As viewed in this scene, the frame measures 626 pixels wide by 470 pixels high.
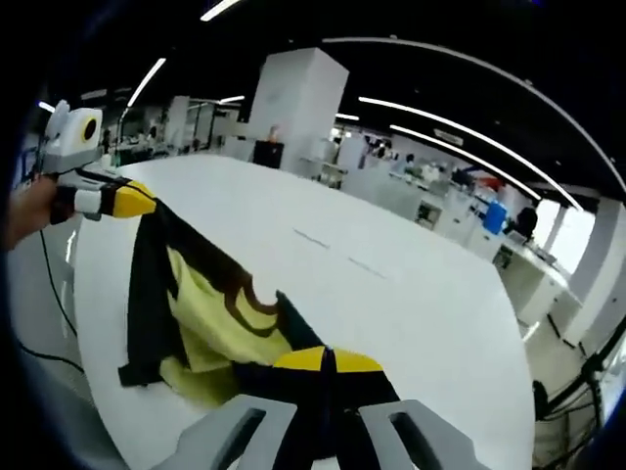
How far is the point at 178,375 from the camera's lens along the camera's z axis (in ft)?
0.50

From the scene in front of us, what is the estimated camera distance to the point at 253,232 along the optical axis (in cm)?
49.7

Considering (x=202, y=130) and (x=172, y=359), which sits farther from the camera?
(x=202, y=130)

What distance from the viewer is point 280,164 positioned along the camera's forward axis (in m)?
2.65

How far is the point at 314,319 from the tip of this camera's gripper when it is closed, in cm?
19.1

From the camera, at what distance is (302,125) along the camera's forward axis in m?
2.59

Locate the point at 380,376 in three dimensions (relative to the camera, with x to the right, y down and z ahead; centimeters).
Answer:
(2.4, 5.3, 7.4)

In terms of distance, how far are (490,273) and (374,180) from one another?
773mm

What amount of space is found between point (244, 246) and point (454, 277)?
1.965ft

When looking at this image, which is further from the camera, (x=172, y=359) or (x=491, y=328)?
(x=491, y=328)

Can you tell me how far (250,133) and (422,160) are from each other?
4.70 m

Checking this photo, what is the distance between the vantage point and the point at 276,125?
2.48 metres

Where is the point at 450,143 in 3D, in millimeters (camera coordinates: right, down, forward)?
(3600, -3051, 4523)

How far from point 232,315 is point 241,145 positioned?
5.666ft

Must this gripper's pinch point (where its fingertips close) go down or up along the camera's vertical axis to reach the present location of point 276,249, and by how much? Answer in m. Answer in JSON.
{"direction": "up", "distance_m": 0.059}

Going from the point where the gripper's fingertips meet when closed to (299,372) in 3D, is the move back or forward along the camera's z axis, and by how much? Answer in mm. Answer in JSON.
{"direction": "back", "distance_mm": 50}

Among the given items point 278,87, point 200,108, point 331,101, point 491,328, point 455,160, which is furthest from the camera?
point 455,160

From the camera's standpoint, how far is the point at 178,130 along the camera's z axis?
363.0 centimetres

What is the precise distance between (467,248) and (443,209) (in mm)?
504

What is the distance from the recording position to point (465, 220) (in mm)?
1835

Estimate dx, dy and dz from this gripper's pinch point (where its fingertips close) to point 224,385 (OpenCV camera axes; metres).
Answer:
(-0.118, 0.090, 0.044)

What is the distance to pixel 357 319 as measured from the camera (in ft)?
1.08

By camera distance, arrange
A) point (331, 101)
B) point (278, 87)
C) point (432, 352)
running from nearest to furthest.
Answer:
1. point (432, 352)
2. point (278, 87)
3. point (331, 101)

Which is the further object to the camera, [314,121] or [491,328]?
[314,121]

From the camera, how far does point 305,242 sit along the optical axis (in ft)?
1.70

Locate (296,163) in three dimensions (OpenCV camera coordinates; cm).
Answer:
(-39.2, -128.8, 284.2)

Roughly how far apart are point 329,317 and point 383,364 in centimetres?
11.5
